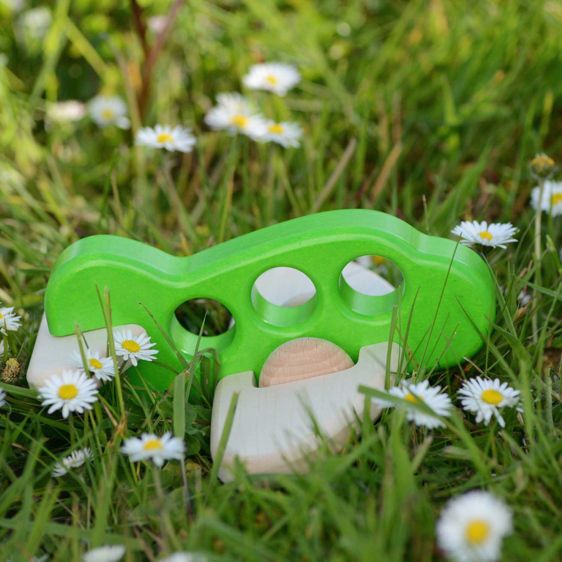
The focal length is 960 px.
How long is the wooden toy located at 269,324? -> ~15.4 cm
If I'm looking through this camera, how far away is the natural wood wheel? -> ~33.0 cm
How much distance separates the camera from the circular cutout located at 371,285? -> ~36.1 cm
